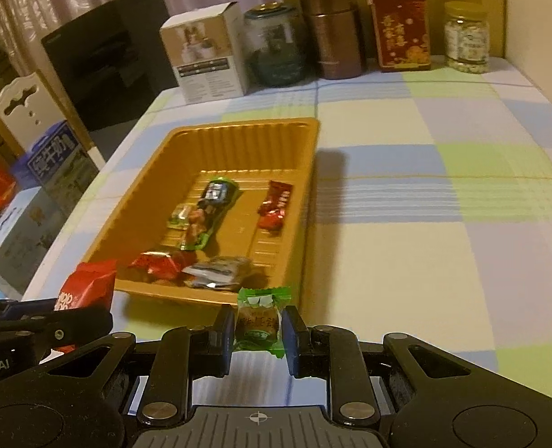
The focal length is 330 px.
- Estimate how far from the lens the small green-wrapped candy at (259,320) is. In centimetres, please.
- 13.7 cm.
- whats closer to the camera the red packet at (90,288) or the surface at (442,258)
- The red packet at (90,288).
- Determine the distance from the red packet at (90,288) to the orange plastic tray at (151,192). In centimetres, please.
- 24.1 cm.
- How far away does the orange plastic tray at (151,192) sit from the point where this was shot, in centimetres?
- 39.2 cm.
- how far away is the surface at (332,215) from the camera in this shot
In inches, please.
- 14.4 in.
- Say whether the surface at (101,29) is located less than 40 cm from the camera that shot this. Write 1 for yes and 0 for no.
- 0
